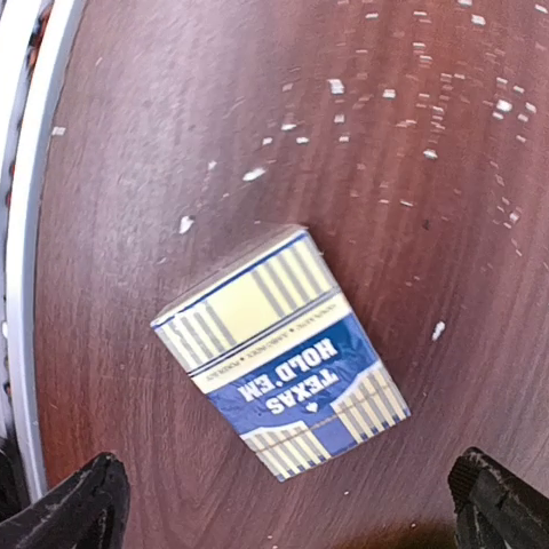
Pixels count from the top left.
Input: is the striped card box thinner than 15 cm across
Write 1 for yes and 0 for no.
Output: 1
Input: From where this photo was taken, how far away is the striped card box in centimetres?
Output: Roughly 13.7 cm.
